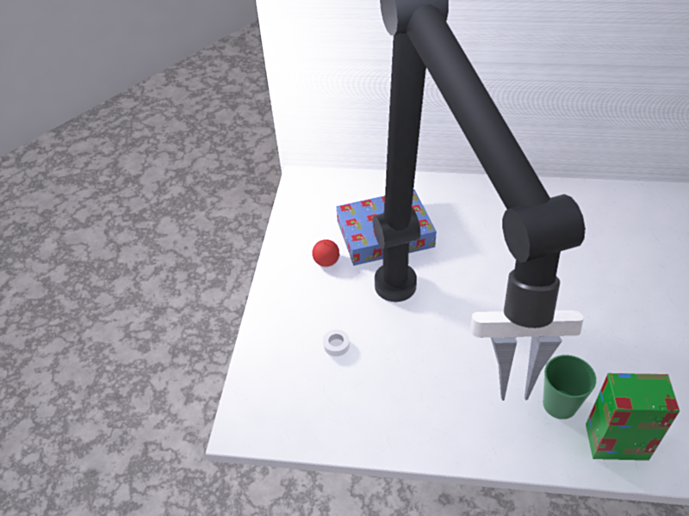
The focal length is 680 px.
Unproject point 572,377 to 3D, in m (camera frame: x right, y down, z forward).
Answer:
(0.425, 0.224, 1.260)

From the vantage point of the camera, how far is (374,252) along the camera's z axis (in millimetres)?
1525

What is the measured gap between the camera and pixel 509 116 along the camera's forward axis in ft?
5.245

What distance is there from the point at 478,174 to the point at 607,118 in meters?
0.333

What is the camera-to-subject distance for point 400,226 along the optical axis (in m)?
1.313

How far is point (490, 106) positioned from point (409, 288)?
0.621 meters

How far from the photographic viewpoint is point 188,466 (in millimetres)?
2177

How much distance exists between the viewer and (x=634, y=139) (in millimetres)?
1605

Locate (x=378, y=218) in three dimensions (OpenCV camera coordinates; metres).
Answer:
(0.067, -0.077, 1.327)

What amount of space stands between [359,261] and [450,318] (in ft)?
0.819

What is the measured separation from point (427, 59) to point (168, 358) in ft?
6.018

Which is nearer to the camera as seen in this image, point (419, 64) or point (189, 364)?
point (419, 64)

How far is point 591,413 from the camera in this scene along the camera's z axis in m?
1.210

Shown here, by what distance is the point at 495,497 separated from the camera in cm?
206.2

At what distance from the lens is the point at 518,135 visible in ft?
5.365

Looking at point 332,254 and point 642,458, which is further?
point 332,254

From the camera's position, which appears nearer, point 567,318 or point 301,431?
point 567,318
